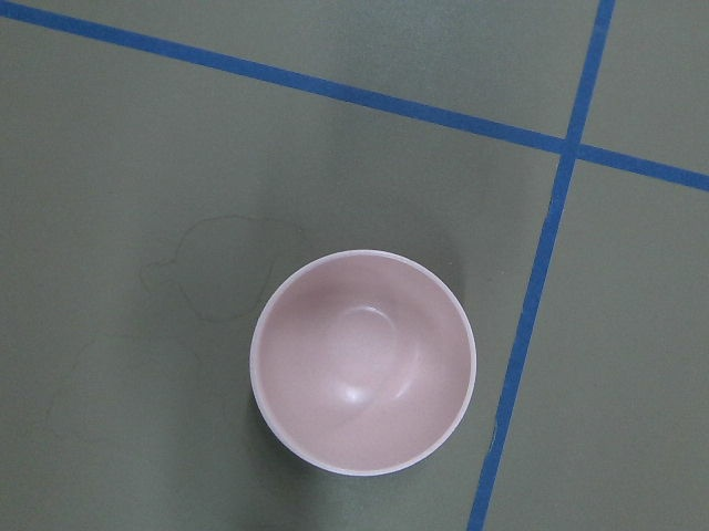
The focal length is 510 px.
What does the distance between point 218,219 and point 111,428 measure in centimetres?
15.3

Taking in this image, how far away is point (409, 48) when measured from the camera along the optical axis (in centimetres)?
33.2

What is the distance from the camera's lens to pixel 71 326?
1.085 ft

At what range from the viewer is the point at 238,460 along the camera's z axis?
1.097 ft

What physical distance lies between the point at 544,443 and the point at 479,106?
22.6 centimetres

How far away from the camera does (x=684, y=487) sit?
340mm

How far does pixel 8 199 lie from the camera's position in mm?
328

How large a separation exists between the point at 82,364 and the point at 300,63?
241 millimetres

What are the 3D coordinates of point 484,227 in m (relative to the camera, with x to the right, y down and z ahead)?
(0.085, -0.024, 0.335)

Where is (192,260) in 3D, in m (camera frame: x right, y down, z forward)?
(-0.105, -0.002, 0.332)

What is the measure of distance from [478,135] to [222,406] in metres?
0.244

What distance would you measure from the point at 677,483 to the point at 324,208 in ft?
0.980

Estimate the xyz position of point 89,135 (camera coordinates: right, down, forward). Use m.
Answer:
(-0.171, -0.083, 0.329)

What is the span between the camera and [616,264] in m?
0.337

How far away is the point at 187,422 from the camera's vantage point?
13.12 inches

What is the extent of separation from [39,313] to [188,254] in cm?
10.4

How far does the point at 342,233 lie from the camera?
334 millimetres

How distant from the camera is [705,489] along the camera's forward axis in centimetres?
34.0
